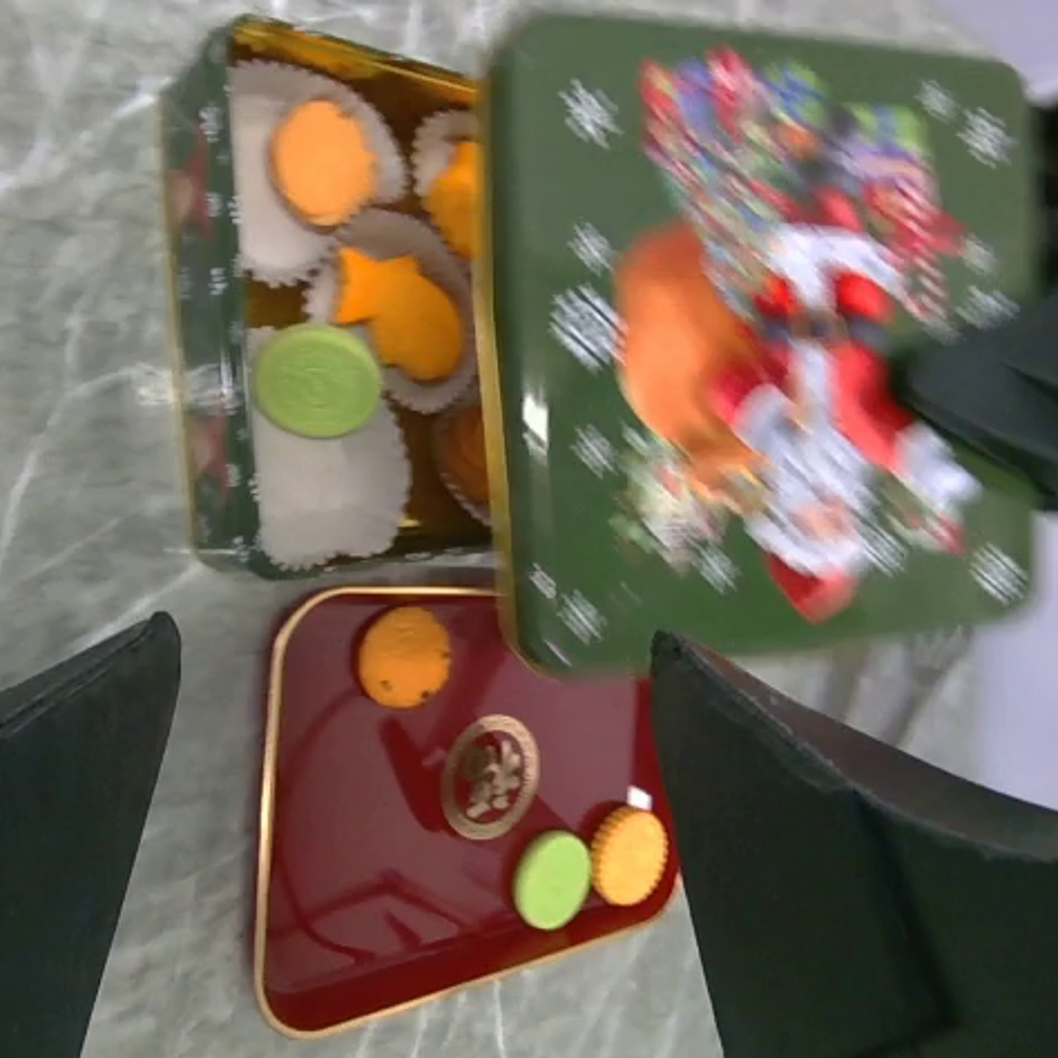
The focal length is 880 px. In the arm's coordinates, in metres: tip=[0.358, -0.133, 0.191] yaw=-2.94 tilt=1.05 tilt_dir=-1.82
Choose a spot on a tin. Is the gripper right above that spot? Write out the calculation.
Tin: pixel (197, 335)
Where the gripper would land: (110, 599)
Offset right in the picture ≈ 0.018 m
Offset up in the picture ≈ 0.086 m
Picture right, in the arm's axes = (cos(yaw), sin(yaw)) = (cos(-2.94), sin(-2.94)) = (-0.980, -0.200)
Picture up, in the arm's axes = (-sin(yaw), cos(yaw)) = (0.200, -0.980)
Move = offset right × picture right + offset up × picture up = 0.018 × (-0.980, -0.200) + 0.086 × (0.200, -0.980) = (0.000, -0.088) m
New position = tip + move = (0.358, -0.133) + (0.000, -0.088) = (0.358, -0.221) m
Length of the move = √(0.000² + (-0.088)²) = 0.088 m
Lined up (within 0.02 m)? 0.088 ≥ 0.02, so no
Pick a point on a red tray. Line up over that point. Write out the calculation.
Red tray: pixel (382, 938)
Where the gripper would land: (110, 599)
Offset right in the picture ≈ 0.112 m
Offset up in the picture ≈ -0.142 m
Picture right, in the arm's axes = (cos(yaw), sin(yaw)) = (cos(-2.94), sin(-2.94)) = (-0.980, -0.200)
Picture up, in the arm's axes = (-sin(yaw), cos(yaw)) = (0.200, -0.980)
Move = offset right × picture right + offset up × picture up = 0.112 × (-0.980, -0.200) + (-0.142) × (0.200, -0.980) = (-0.138, 0.117) m
New position = tip + move = (0.358, -0.133) + (-0.138, 0.117) = (0.220, -0.016) m
Length of the move = √((-0.138)² + 0.117²) = 0.181 m
Lined up to begin with (within 0.02 m)? 0.181 ≥ 0.02, so no
